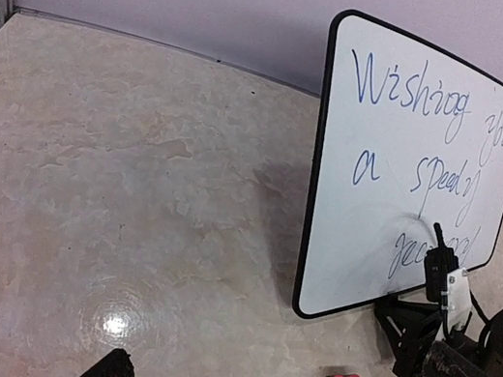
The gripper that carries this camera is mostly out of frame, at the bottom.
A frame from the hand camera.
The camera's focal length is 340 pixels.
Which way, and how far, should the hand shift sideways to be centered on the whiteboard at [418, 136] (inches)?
right: 6.0 inches
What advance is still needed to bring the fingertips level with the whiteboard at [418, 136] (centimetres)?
around 26.4 centimetres
